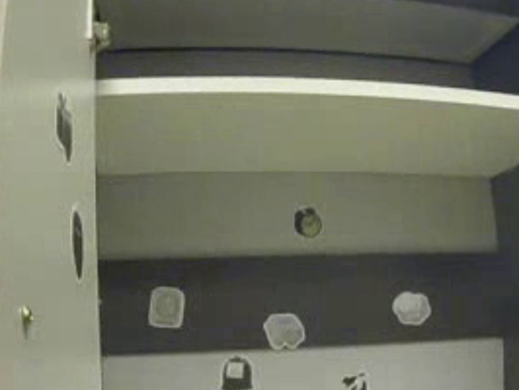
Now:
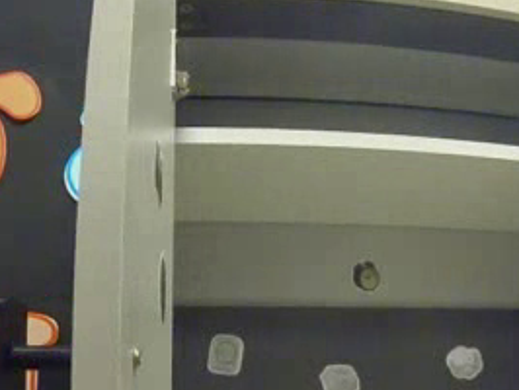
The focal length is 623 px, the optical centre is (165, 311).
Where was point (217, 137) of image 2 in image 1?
[145, 88]
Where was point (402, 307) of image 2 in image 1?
[346, 253]
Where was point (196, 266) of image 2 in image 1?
[129, 218]
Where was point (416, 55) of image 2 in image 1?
[350, 1]
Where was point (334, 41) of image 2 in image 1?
out of view
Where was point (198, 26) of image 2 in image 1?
out of view
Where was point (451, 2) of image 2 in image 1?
out of view
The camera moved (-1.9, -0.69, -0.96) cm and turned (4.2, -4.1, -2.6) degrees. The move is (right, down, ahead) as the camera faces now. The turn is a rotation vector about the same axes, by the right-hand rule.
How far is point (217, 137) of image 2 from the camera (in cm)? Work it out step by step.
In image 1: (145, 88)
Lens distortion: too large to triangulate
Estimated depth ≈ 47.4 cm
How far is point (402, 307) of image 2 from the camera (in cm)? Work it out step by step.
In image 1: (346, 253)
Lens distortion: too large to triangulate
Estimated depth ≈ 71.8 cm
